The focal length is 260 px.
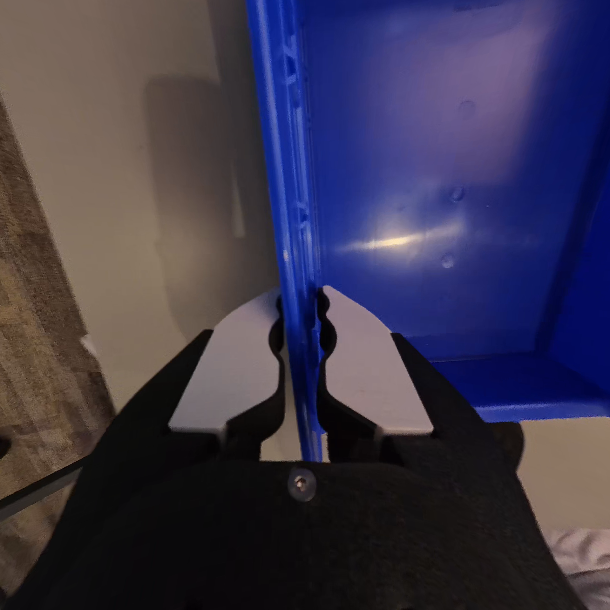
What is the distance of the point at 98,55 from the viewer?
0.470ft

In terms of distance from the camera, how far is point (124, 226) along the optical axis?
178 millimetres

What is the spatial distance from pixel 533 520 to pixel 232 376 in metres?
0.07

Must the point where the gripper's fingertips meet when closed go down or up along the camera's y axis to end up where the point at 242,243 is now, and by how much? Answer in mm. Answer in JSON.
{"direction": "up", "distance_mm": 36}

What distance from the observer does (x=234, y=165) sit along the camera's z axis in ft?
0.54

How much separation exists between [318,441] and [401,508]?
0.11 metres

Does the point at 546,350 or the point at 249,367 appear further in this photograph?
the point at 546,350

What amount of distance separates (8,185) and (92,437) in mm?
1139

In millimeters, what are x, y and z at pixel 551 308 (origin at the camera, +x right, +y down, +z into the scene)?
(188, 2, 196)

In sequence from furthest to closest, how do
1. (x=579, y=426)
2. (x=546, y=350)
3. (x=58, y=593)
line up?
(x=579, y=426) → (x=546, y=350) → (x=58, y=593)

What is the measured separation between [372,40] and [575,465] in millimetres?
415

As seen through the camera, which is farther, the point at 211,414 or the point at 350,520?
the point at 211,414

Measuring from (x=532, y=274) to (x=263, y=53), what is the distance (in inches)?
8.57

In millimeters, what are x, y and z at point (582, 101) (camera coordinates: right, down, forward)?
(161, -118, 148)

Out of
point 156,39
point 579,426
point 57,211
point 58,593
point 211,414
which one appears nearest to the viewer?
point 58,593

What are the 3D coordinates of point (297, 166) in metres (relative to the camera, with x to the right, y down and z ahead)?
(-0.003, -0.060, 0.111)

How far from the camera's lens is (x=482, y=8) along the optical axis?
0.440 feet

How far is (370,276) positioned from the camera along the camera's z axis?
19.0cm

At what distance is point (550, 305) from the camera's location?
0.640ft

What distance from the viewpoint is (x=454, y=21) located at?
5.37 inches

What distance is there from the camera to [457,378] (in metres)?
0.20

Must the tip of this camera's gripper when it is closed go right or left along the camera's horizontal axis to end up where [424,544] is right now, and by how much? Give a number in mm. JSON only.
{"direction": "right", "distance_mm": 21}

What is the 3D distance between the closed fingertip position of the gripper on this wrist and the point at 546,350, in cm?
21.2

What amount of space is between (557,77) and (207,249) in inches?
9.18

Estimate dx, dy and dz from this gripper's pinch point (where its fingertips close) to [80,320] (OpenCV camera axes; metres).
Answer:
(-0.887, 0.069, 0.869)

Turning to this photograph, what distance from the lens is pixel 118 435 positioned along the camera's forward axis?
61mm

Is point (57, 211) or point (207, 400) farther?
point (57, 211)
